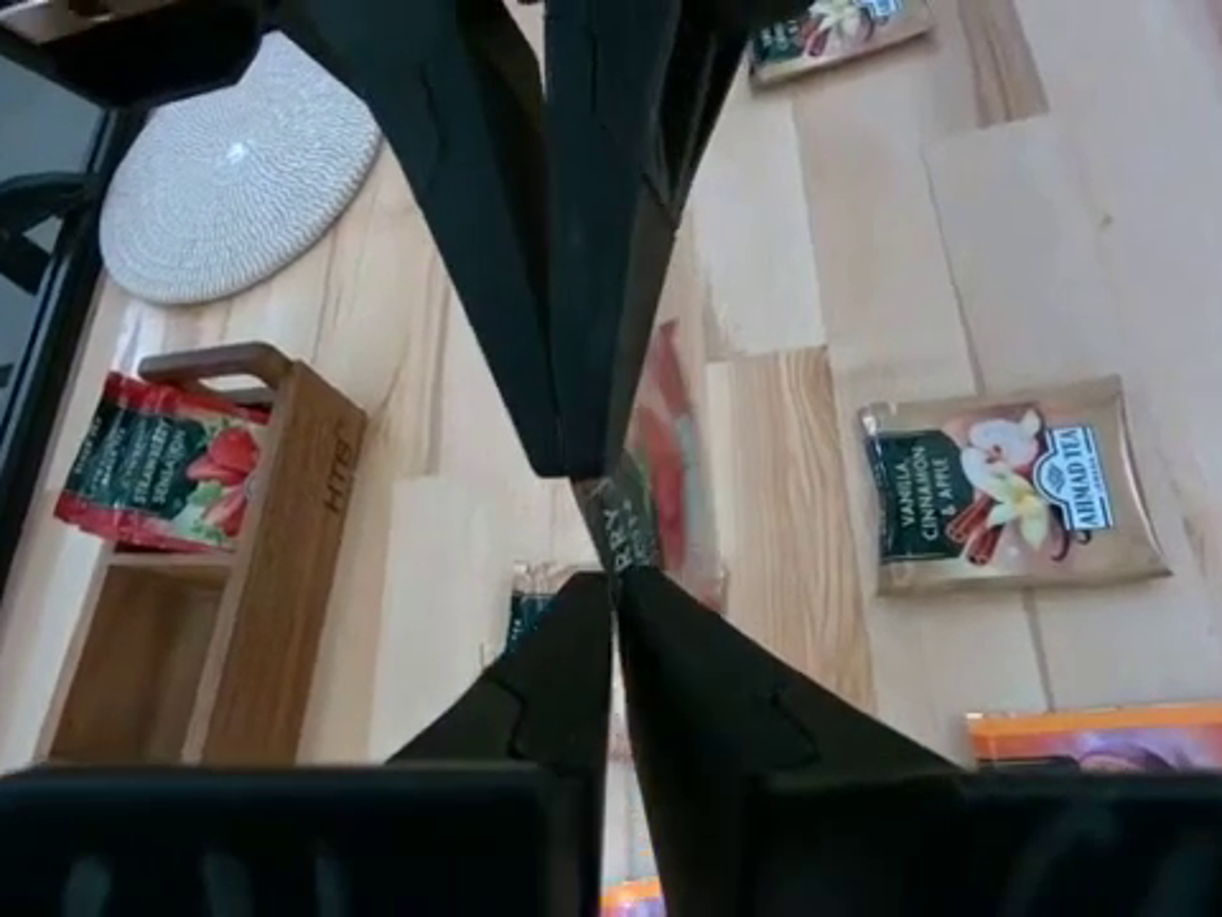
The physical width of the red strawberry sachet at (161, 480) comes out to 3 inches.
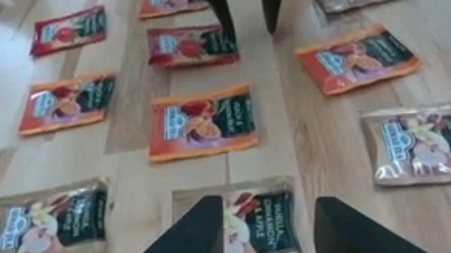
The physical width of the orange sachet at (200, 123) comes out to 3 inches.
